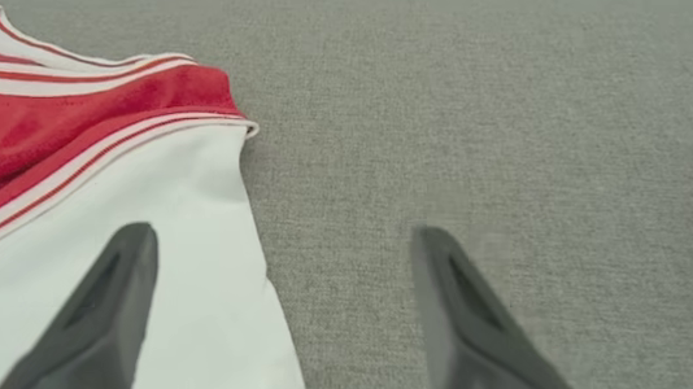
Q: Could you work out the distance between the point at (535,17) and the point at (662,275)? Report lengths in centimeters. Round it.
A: ~20 cm
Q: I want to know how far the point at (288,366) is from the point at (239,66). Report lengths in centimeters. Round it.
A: ~17 cm
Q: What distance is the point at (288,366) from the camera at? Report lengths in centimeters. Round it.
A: ~17 cm
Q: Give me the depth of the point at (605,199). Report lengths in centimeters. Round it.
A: ~24 cm
